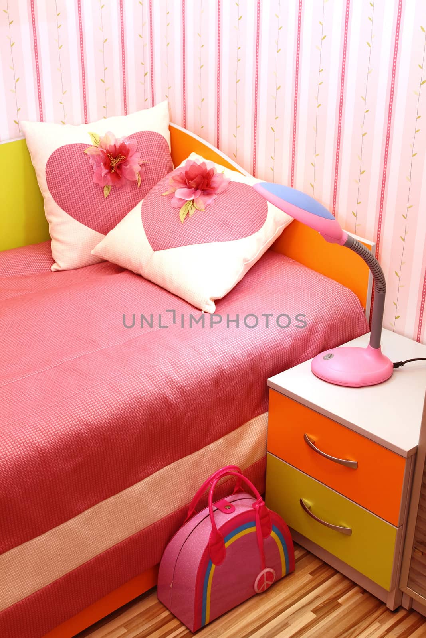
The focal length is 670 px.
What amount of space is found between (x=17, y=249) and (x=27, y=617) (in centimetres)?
122

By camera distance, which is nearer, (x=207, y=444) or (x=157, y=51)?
(x=207, y=444)

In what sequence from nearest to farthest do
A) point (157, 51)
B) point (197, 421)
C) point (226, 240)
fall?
point (197, 421) < point (226, 240) < point (157, 51)

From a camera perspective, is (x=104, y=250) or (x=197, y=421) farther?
(x=104, y=250)

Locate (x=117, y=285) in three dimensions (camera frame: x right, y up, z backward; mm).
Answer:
(-279, 98, -1974)

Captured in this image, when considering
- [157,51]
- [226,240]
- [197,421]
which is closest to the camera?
[197,421]

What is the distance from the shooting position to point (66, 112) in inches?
92.6

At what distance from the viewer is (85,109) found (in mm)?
2393

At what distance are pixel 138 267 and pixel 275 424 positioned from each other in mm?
627

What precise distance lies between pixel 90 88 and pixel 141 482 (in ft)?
4.86

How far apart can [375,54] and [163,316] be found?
35.0 inches

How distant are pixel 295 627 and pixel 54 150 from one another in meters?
1.55

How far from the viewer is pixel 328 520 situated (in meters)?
1.70

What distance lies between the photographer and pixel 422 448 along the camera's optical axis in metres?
1.45

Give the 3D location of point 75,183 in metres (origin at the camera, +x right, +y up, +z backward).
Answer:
(-0.44, 0.43, -2.15)

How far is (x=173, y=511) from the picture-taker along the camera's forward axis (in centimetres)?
163

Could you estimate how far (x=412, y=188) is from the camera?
5.87 feet

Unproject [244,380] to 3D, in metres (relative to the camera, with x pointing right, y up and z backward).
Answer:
(0.08, -0.16, -1.70)

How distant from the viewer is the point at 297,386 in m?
1.69

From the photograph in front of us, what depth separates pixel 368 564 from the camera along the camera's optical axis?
5.31 ft

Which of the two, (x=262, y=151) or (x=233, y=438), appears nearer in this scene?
(x=233, y=438)

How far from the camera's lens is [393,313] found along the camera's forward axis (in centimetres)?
196

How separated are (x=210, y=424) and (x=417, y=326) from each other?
26.9 inches
